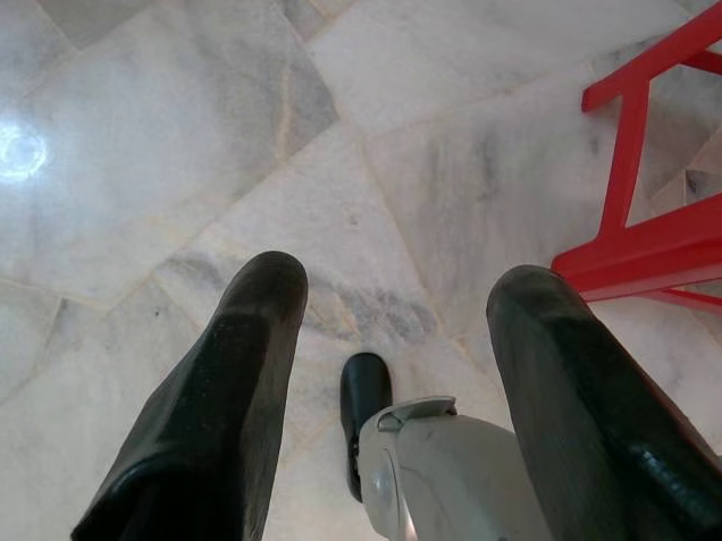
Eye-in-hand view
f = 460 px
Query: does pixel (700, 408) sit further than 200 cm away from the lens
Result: no
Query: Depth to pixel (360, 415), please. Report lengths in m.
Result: 0.58 m
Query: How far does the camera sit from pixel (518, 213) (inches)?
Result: 27 in
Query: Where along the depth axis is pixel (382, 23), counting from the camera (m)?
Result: 0.71 m
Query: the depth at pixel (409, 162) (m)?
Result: 0.69 m
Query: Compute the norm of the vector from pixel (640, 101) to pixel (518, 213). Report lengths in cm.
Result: 21 cm
